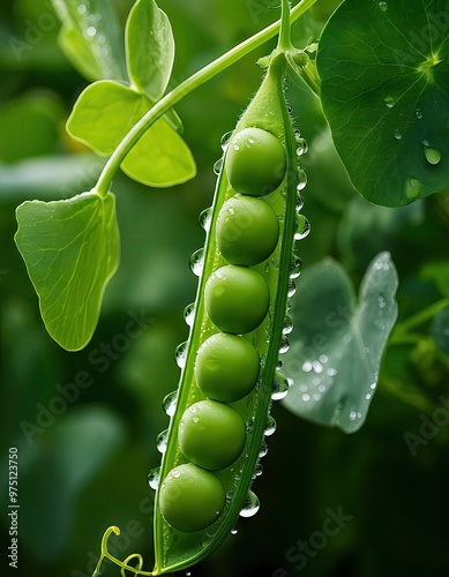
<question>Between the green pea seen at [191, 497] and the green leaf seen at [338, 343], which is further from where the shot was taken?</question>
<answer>The green leaf.</answer>
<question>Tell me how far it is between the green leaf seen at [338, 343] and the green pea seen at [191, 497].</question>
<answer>~7.3 cm.</answer>
